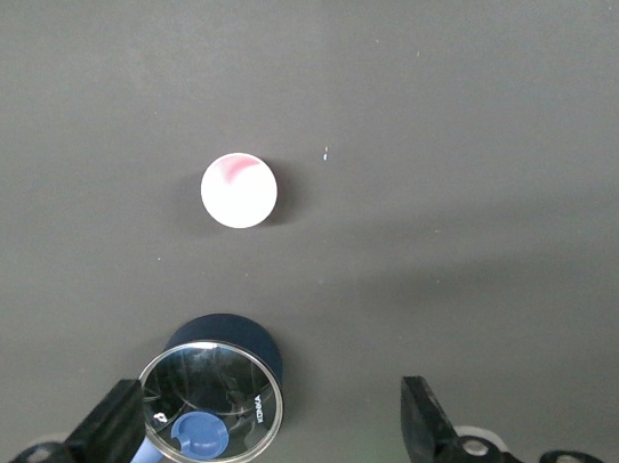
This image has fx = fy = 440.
[request] Do you know how far the fingertips are from the dark blue pot at pixel (220, 389), in cm?
[reply] 35.7cm
